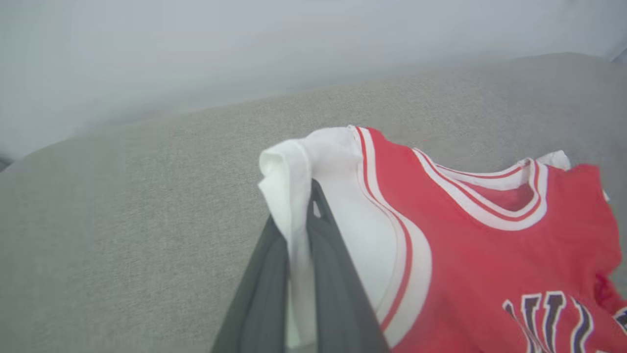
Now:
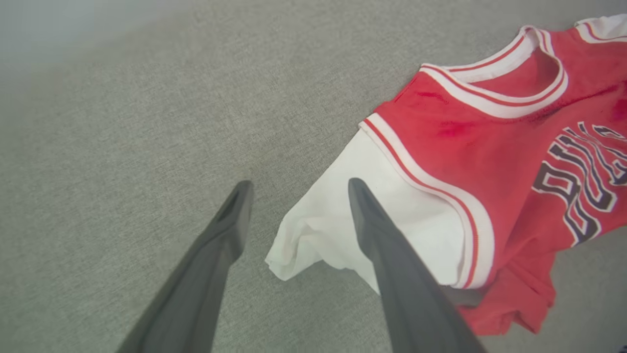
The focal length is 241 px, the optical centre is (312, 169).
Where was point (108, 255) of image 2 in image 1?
[256, 238]
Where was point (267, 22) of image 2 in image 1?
[382, 108]
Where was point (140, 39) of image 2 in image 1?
[293, 102]
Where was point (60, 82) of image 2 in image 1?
[237, 118]
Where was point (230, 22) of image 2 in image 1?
[355, 103]
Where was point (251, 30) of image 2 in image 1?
[370, 111]
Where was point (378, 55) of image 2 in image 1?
[462, 143]
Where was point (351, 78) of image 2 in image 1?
[441, 155]
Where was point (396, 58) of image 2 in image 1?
[475, 148]
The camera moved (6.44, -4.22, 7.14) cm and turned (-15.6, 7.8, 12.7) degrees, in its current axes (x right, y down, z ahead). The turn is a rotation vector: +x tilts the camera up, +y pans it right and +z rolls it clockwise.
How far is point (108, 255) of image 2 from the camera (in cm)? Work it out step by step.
Match in image 1: (256, 238)
Lens distortion: too large to triangulate
Depth ≈ 15.9 cm
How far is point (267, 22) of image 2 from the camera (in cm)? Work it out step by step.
Match in image 1: (382, 108)
Lens distortion: small
Without the rotation = (382, 108) rotated by (15.6, -7.8, -12.7) degrees = (330, 22)
Shift in x = 330 - 267 = 63 px
Pixels from centre = 330 - 312 = 18 px
Depth = (focal length · move right - pixels from centre · move ahead) / shift = (241 · 6.44 - 18 · 7.14) / 63 = (1552.04 - 128.52) / 63 = 1423.52 / 63 = 22.6 cm
